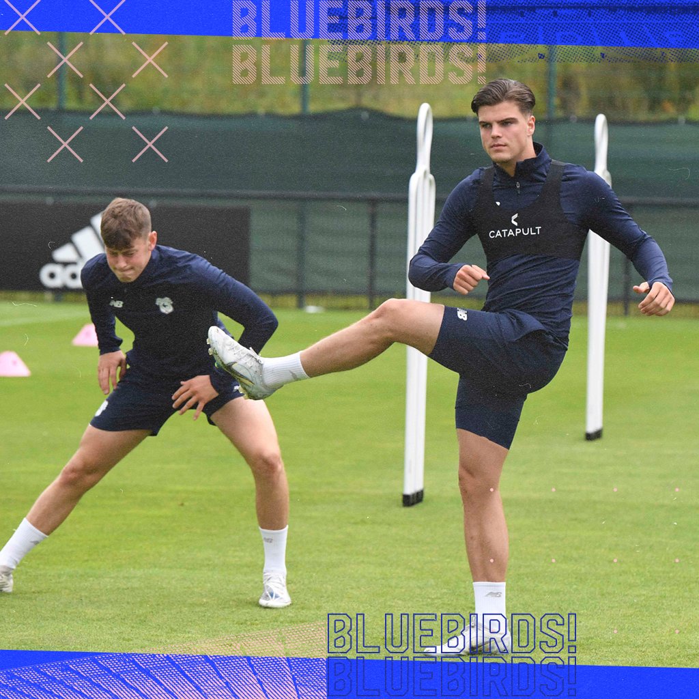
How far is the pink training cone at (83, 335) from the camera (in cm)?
2464.1
